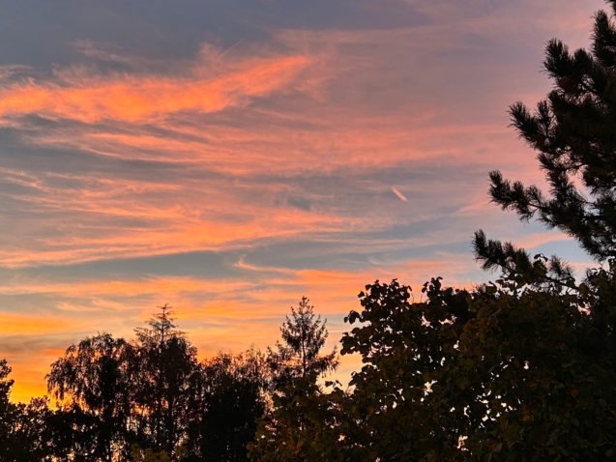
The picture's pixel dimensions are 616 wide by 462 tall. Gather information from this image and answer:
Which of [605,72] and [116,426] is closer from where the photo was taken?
[605,72]

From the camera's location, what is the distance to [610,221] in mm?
16460

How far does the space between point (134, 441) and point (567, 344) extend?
45.3m

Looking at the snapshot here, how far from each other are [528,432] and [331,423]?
9.88 feet

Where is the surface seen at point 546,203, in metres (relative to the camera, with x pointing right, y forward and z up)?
(4.62, 17.29, 0.54)

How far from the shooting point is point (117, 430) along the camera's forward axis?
54119 millimetres

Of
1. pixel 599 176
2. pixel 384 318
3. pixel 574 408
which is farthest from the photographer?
pixel 599 176

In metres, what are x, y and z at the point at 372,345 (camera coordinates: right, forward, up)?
(1.02, 14.02, -1.82)

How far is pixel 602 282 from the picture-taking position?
571 inches

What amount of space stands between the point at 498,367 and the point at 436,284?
228cm

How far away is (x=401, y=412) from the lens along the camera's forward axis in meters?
12.5

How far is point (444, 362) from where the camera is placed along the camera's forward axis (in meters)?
13.3

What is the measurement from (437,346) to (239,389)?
3870 centimetres

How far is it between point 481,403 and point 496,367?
0.64 meters

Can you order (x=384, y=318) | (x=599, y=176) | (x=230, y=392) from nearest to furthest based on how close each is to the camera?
(x=384, y=318)
(x=599, y=176)
(x=230, y=392)

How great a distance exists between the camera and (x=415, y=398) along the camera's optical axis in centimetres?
1274

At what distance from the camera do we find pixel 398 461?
12.5 m

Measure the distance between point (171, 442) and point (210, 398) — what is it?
548 centimetres

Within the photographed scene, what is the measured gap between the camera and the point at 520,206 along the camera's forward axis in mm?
17616

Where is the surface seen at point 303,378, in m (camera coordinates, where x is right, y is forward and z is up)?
(-0.08, 13.83, -2.31)

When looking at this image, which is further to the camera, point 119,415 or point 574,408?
point 119,415

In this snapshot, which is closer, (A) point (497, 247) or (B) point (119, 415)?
(A) point (497, 247)

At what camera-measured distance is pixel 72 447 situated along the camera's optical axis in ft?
177
